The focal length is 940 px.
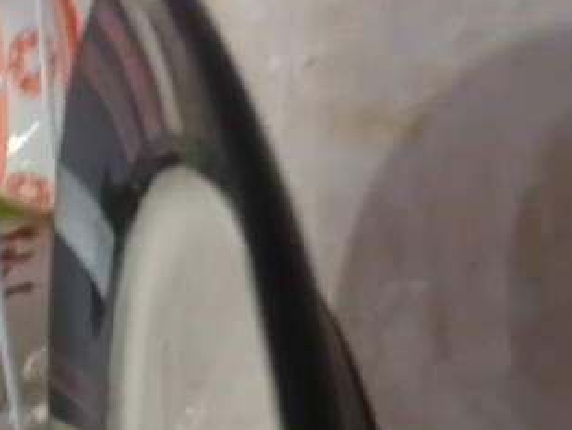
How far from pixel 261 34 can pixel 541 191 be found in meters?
0.13

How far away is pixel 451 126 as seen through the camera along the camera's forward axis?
23.2 cm

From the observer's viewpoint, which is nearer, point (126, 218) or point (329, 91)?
point (126, 218)

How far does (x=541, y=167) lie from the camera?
8.12 inches

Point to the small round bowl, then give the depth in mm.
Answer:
[13, 78], 360 mm

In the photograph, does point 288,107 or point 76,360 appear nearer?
point 76,360

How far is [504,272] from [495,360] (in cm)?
2.3

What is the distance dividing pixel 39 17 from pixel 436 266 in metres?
0.20

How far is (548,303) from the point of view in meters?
0.21

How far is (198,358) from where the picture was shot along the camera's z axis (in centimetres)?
19.0

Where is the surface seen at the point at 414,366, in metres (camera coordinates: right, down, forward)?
(0.035, 0.042, 0.258)

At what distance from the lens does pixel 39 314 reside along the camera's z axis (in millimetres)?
387

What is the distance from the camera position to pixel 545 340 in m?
0.21

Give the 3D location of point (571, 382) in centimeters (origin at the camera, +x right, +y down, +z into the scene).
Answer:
(6.4, 3.8, 20.6)

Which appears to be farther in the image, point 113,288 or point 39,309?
point 39,309

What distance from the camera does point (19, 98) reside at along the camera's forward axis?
36.1cm

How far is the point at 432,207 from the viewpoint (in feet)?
0.79

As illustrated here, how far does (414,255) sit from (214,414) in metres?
0.09
